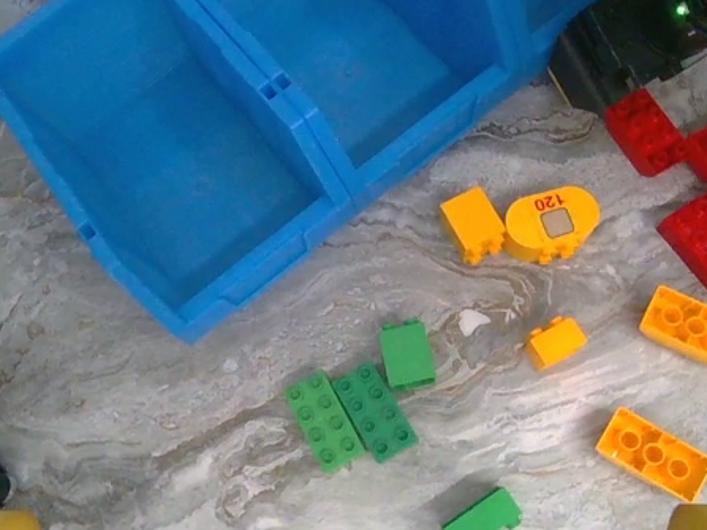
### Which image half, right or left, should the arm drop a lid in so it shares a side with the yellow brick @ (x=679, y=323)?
right

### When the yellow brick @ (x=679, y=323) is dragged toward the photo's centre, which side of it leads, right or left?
left

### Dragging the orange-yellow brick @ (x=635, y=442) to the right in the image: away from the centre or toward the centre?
away from the centre

